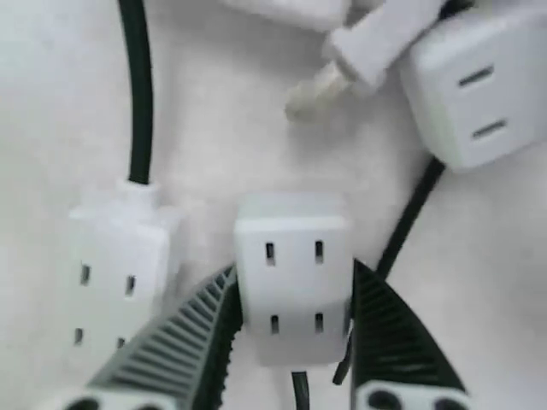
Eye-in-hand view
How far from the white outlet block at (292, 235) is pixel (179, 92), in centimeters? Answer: 5.2 cm
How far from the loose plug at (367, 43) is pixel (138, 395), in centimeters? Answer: 9.2 cm
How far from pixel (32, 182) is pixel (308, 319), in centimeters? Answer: 9.5 cm
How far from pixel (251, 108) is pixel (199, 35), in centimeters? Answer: 2.4 cm
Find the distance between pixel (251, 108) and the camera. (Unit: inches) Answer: 4.4 in
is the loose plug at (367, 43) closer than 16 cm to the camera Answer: yes
